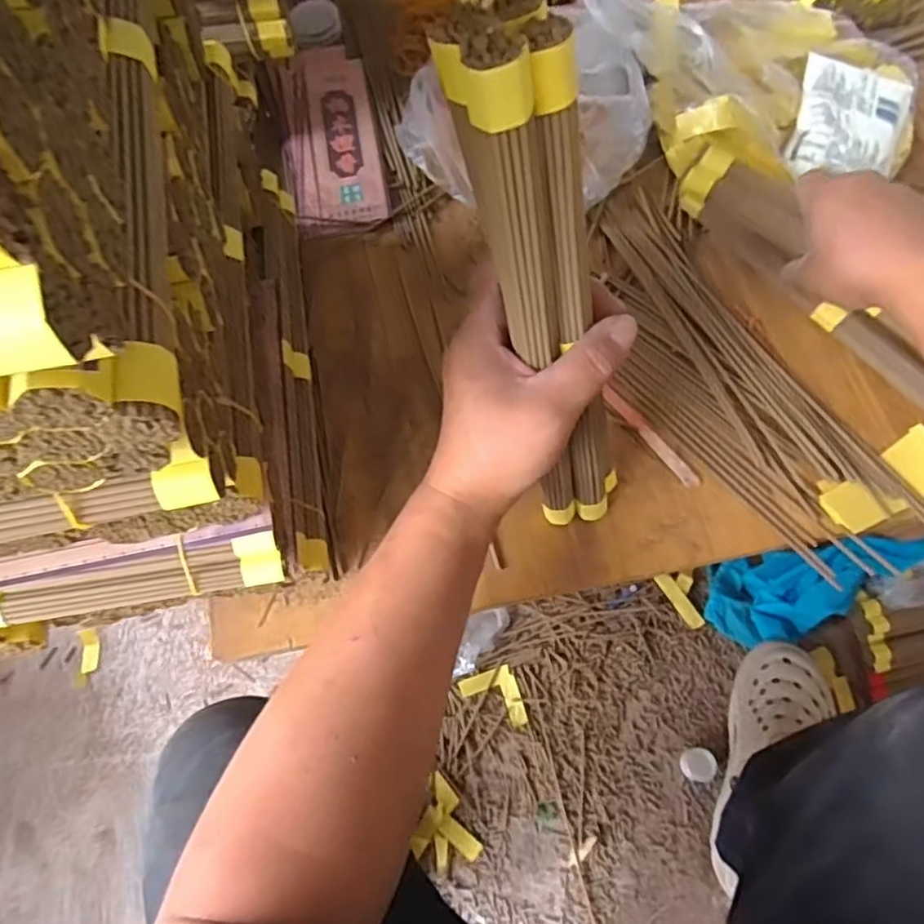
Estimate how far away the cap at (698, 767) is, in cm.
79.0
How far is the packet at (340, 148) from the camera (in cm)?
61.4
